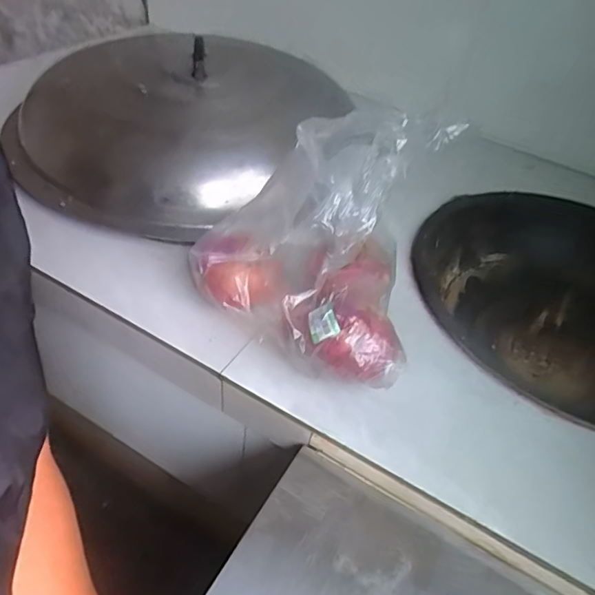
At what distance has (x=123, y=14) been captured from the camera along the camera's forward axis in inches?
49.00

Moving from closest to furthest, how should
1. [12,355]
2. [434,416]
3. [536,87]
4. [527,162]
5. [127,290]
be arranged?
[12,355] → [434,416] → [127,290] → [536,87] → [527,162]

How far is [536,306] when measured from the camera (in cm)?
82.0

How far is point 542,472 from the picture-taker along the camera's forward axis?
0.495 meters

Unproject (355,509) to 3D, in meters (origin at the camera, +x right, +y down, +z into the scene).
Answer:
(0.055, 0.202, 0.486)

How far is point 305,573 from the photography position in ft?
1.446

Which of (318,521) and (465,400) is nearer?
(318,521)

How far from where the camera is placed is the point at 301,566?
445mm

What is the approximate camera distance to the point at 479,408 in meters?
0.546

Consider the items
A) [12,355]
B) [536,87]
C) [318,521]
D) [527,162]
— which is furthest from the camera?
[527,162]

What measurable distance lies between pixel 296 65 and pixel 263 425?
24.81 inches

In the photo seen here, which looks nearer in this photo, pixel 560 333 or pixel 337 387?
pixel 337 387

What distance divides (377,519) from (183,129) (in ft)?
1.796

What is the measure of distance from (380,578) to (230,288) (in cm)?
31.3

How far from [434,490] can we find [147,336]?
344 millimetres

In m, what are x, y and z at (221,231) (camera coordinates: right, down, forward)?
(-0.091, -0.080, 0.612)

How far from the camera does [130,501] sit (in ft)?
3.978

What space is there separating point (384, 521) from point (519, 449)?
156 millimetres

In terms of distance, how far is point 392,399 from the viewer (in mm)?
552

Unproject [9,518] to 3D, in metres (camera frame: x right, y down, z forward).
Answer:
(-0.109, 0.084, 0.194)

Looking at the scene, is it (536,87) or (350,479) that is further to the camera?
(536,87)

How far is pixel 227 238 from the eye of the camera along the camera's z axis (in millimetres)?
598

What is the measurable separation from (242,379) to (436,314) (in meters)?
0.257
